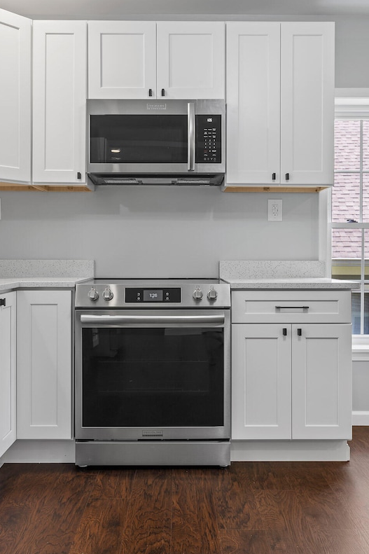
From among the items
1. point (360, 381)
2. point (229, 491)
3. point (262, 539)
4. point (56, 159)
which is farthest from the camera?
point (360, 381)

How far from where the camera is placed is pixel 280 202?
289 centimetres

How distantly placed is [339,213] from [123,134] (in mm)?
1524

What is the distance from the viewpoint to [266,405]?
241 cm

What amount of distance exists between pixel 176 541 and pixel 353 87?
266 centimetres

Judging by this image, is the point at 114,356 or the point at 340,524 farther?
the point at 114,356

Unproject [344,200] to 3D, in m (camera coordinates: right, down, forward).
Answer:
(1.06, -0.51, 3.05)

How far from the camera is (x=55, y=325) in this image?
2350mm

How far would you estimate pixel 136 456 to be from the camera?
2.37m

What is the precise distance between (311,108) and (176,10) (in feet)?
3.49

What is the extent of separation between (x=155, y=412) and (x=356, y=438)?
126cm

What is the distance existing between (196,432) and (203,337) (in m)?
0.48

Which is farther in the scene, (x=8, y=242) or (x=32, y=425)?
(x=8, y=242)

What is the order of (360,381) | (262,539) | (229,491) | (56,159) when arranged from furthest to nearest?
(360,381)
(56,159)
(229,491)
(262,539)

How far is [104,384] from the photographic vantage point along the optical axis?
2.36m

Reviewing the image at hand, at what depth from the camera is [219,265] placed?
9.51 ft

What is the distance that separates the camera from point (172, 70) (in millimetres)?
2500

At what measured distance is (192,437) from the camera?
7.77ft

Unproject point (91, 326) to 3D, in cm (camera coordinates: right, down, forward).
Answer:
(-47, 25, 233)

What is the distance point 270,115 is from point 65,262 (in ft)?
4.93

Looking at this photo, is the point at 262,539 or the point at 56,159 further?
the point at 56,159

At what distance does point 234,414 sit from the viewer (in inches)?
94.9

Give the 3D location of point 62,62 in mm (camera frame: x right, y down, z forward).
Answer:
(-673, -1184, 2490)
